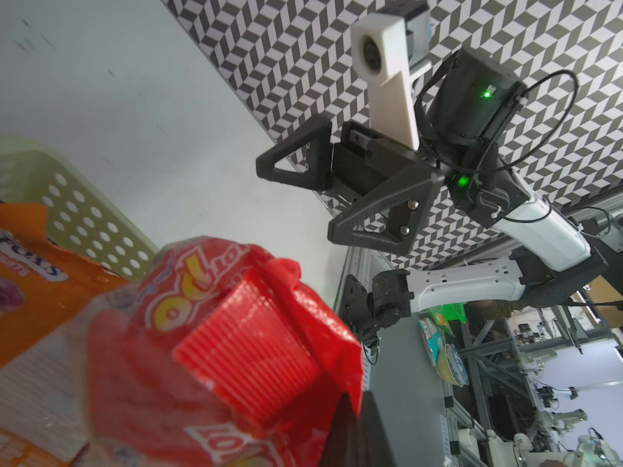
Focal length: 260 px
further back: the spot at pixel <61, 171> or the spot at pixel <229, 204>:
spot at pixel <229, 204>
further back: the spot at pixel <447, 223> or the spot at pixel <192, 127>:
spot at pixel <447, 223>
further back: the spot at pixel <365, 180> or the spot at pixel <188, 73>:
spot at pixel <188, 73>
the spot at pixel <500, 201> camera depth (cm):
27.1
